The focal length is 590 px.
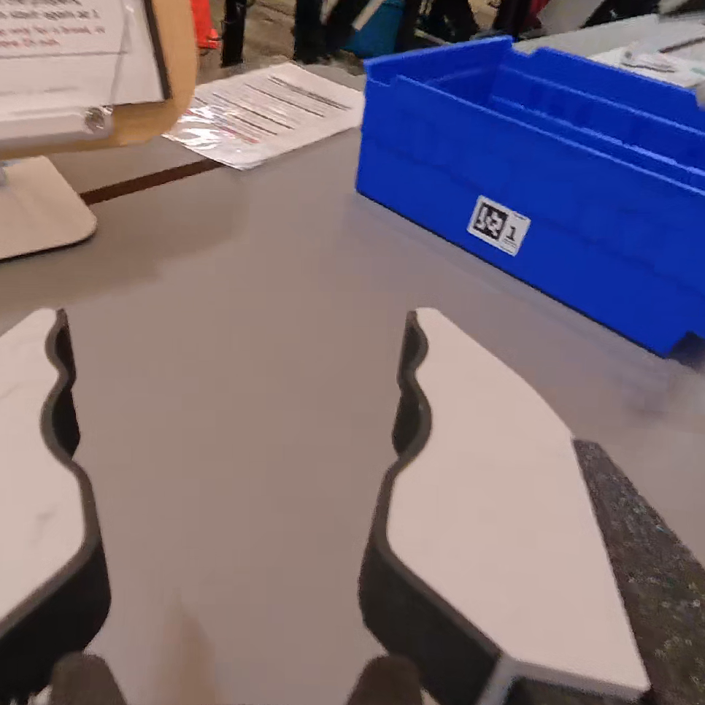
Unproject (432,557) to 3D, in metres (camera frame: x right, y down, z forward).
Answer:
(0.008, 0.025, 0.074)

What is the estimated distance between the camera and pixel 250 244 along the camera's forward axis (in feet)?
1.401

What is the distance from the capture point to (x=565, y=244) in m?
0.423

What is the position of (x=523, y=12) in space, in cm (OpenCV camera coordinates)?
(98.5, -211.3, 394.8)

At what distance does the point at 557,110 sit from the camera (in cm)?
58.6

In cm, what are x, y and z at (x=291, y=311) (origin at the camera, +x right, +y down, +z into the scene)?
(-4.4, -2.6, 37.6)

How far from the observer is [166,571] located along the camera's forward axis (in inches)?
8.99

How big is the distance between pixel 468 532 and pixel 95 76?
324 mm

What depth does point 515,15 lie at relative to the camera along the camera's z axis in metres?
3.927

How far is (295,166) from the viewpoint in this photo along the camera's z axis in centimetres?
54.1

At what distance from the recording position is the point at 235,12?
7.469 ft

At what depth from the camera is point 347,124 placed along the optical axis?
0.642 meters

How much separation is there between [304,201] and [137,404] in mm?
264

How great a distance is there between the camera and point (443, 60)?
1.744 ft

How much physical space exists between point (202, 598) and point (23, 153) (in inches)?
9.67
